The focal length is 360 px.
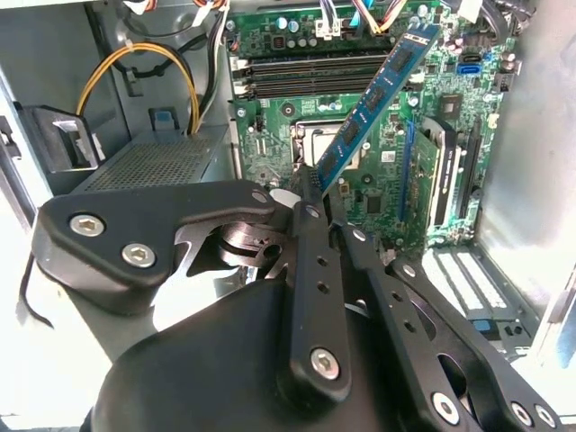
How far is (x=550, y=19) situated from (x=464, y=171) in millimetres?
137

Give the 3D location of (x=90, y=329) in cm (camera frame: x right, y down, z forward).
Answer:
(-3.8, 2.2, 6.8)

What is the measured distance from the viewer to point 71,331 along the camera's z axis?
72 millimetres

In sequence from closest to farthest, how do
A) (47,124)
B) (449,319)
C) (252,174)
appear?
1. (449,319)
2. (47,124)
3. (252,174)

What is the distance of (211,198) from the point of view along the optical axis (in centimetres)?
10.5

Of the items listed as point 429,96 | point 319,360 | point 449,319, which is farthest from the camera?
point 429,96

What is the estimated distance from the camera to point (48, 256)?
0.232 feet

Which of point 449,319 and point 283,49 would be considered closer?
point 449,319

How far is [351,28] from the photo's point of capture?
27.5 centimetres

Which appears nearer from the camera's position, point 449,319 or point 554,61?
point 449,319

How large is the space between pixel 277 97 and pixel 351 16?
0.290 ft

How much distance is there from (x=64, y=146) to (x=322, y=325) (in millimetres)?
193

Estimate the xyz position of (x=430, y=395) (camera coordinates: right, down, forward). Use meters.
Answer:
(0.028, 0.035, 0.068)

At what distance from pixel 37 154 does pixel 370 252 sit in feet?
0.62

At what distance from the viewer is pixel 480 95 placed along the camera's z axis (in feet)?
1.04

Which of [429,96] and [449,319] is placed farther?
[429,96]

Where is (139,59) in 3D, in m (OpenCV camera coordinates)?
(-0.132, -0.137, 0.315)

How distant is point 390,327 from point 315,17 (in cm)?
27.3

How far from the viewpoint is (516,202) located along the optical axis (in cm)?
31.8

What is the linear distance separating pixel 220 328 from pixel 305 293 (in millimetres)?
21

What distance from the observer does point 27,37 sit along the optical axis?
0.21 meters

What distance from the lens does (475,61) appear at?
0.30m

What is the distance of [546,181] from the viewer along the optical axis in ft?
0.91
